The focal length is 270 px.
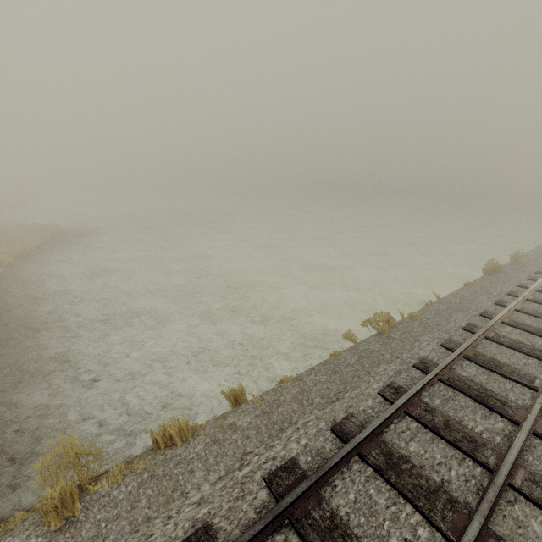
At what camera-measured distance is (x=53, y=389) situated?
638 centimetres

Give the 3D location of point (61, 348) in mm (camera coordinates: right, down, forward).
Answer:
(-6055, 2238, 7828)

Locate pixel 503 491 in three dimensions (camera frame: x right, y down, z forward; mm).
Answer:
(3242, 3077, 3779)

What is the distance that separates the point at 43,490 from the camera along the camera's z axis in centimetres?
444

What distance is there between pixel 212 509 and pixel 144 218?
28055 millimetres

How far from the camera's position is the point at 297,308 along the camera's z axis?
11.2m

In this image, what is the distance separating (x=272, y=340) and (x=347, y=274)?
8.08 m

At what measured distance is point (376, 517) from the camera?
352 centimetres

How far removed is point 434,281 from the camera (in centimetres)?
1487

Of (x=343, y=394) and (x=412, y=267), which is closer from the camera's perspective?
(x=343, y=394)

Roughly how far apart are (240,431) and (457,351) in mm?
5353

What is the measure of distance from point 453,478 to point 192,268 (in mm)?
13219

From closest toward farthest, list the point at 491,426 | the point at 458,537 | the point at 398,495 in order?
the point at 458,537 < the point at 398,495 < the point at 491,426

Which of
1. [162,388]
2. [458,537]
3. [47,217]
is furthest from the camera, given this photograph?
[47,217]

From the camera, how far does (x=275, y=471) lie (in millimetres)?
3971

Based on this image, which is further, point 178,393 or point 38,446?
point 178,393

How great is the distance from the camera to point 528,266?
14070 mm

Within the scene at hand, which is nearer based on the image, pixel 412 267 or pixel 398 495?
pixel 398 495

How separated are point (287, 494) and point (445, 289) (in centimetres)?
1370

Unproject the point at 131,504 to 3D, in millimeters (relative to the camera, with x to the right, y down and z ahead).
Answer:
(-1907, 3193, 3709)

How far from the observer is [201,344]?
27.8 feet

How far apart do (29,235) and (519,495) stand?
24.8 metres
